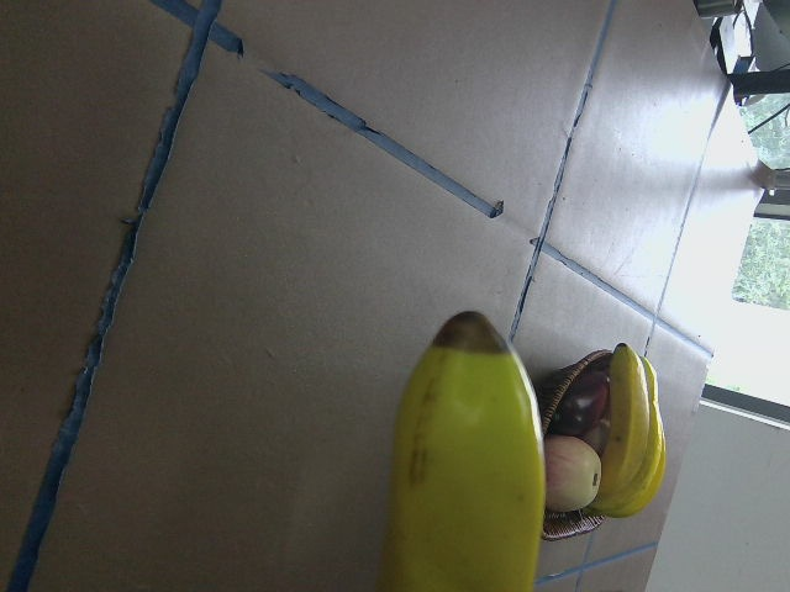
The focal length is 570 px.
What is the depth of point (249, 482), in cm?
38.4
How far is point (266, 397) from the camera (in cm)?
37.9
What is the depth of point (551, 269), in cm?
62.1
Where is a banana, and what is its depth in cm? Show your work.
Pixel: (626, 444)
Edges: (615, 495), (635, 353)
Size in pixels = √((635 - 615)² + (495 - 353)²) = 143 px
Physical size ≈ 16.0 cm
Depth = focal length × physical size / size in pixels = 570 × 16.0 / 143 = 63.8 cm
